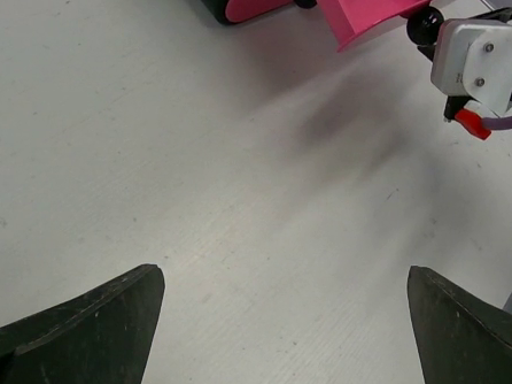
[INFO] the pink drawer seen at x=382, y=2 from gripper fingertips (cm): 30.5
